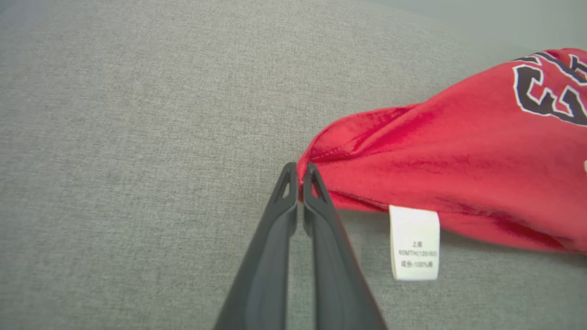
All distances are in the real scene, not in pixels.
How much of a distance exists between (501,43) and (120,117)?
51.9 cm

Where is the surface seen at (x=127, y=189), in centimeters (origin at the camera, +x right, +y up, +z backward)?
(-9.9, -2.0, -13.1)

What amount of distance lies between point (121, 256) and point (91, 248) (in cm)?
1.7

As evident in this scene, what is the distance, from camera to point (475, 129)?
0.162 meters

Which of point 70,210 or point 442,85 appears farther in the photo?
point 442,85

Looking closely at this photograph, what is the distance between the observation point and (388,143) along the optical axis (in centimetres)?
15.4

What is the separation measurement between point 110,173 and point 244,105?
0.097 m

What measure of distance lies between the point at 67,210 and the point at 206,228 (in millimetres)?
79

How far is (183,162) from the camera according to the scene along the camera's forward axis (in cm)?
14.4

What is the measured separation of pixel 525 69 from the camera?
17.6 cm

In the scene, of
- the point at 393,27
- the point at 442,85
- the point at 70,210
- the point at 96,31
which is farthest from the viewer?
the point at 393,27

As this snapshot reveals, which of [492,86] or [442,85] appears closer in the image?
[492,86]

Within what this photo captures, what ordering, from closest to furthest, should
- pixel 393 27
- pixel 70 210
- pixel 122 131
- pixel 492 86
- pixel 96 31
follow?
pixel 70 210 < pixel 122 131 < pixel 492 86 < pixel 96 31 < pixel 393 27

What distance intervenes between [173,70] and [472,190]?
235 millimetres

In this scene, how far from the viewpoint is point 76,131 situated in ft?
0.466

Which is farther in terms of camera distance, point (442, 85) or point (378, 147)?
point (442, 85)

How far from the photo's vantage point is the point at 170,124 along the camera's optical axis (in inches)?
6.09

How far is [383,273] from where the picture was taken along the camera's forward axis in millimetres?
135

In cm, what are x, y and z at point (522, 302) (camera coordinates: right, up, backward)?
(15.7, -10.0, -14.1)

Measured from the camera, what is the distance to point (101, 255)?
11.5cm

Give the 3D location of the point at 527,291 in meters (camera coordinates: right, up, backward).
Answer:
(0.163, -0.094, -0.145)

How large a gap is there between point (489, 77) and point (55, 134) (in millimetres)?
319

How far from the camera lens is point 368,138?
0.496 ft
